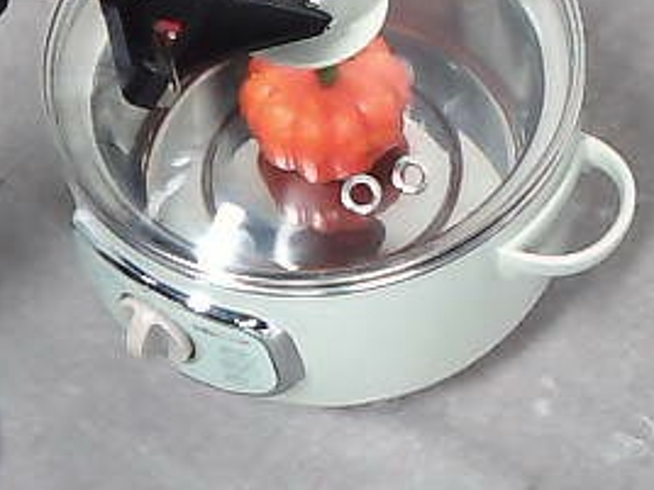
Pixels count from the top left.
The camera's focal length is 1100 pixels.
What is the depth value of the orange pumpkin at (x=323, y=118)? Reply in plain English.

The orange pumpkin at (x=323, y=118) has a depth from the camera of 507mm.

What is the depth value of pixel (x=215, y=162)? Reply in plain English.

Pixel (x=215, y=162) has a depth from the camera of 593mm.

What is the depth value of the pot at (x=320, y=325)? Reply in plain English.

The pot at (x=320, y=325) has a depth from the camera of 445mm.

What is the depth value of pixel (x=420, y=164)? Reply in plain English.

Pixel (x=420, y=164) has a depth from the camera of 571mm.

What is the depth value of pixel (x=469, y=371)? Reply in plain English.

Pixel (x=469, y=371) has a depth from the camera of 549mm.

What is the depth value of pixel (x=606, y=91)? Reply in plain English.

Pixel (x=606, y=91) has a depth from the camera of 626mm.

